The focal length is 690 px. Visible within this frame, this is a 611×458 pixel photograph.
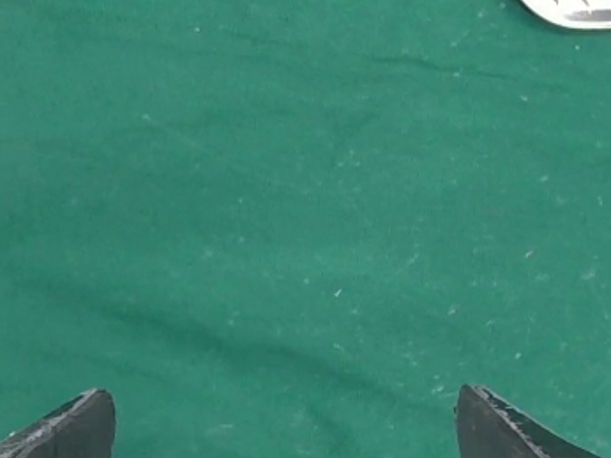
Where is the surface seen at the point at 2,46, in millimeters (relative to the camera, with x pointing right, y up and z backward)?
(-119, 71, -278)

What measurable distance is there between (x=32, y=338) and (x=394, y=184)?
165 mm

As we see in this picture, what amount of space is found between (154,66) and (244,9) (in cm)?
4.2

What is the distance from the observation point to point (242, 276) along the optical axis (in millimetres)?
290

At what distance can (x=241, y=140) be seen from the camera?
0.933 ft

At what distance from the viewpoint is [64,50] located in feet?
0.916

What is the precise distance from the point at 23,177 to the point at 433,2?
0.179m

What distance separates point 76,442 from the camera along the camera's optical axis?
122 millimetres

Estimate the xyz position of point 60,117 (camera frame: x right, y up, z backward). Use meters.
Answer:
(-0.098, 0.044, -0.282)

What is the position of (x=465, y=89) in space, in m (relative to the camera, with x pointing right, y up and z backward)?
(0.065, 0.057, -0.285)

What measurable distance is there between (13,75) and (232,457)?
18.1 cm

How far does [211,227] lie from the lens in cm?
28.8

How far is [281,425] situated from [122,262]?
9.7cm

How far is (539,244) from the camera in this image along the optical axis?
0.292m

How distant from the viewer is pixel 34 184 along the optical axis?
284mm

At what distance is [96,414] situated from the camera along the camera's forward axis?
0.443ft

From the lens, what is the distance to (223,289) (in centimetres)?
29.0

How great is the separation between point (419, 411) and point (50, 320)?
0.535 ft
